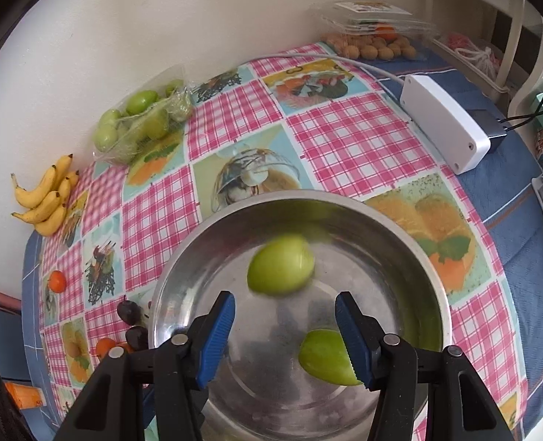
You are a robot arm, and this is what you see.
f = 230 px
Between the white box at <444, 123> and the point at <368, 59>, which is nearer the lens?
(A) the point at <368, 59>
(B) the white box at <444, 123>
(B) the white box at <444, 123>

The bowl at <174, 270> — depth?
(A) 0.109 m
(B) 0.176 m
(B) 0.176 m

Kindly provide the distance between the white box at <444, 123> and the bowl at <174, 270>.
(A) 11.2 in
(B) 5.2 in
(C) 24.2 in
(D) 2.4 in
(A) 11.2 in

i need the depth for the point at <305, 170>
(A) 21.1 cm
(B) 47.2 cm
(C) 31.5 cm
(A) 21.1 cm

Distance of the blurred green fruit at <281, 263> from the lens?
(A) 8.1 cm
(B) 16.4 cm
(B) 16.4 cm

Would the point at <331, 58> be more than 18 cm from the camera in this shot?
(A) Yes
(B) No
(A) Yes

